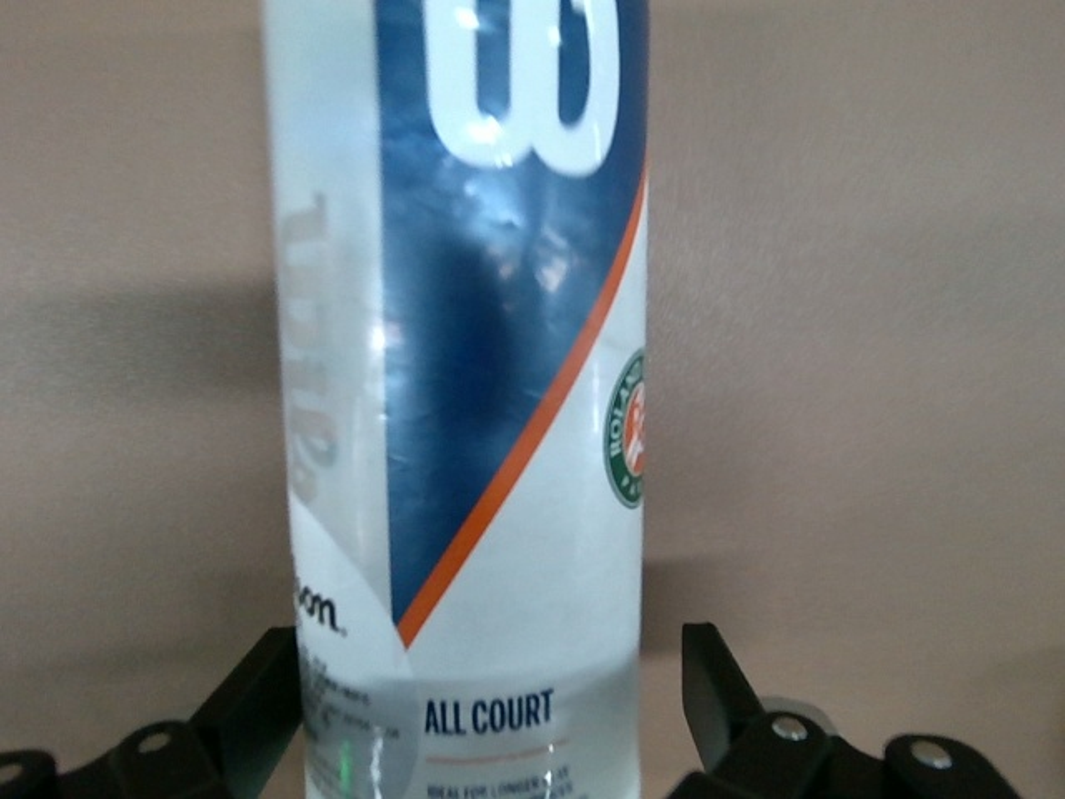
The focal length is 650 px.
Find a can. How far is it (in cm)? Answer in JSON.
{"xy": [460, 140], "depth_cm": 9.5}
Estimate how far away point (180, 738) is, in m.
0.105
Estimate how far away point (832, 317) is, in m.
0.170
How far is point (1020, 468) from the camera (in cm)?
17.9
